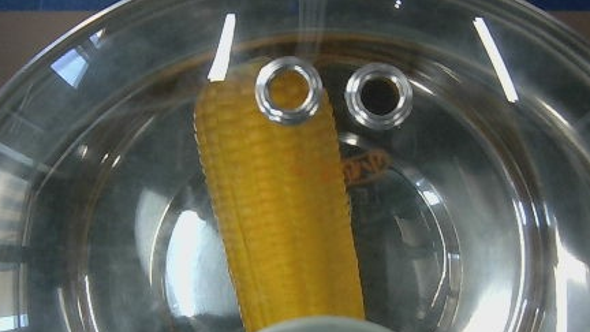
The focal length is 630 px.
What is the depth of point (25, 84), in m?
0.164
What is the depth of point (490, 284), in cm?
26.2
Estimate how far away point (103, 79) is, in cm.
17.3
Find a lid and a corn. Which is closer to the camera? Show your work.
Lid: pixel (531, 237), depth ~ 24.1 cm
Corn: pixel (273, 175), depth ~ 21.1 cm
Depths: 21.1 < 24.1
Closer to the camera: corn
